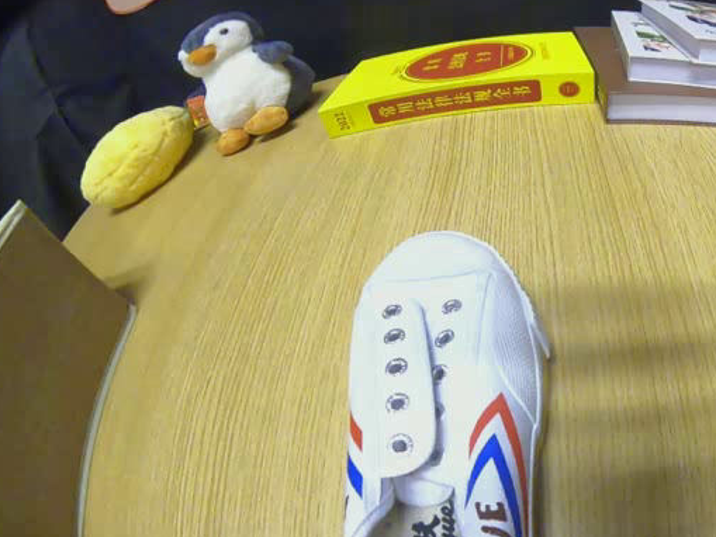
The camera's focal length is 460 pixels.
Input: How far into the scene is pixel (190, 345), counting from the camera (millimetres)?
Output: 333 millimetres.
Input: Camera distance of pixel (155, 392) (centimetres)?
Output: 31.9 centimetres.
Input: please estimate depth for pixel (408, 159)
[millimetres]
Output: 387 millimetres.
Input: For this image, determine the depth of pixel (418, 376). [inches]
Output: 6.6 inches.
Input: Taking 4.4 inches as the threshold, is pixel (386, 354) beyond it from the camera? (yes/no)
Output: Yes.
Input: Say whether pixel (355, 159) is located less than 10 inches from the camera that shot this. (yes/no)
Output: No.
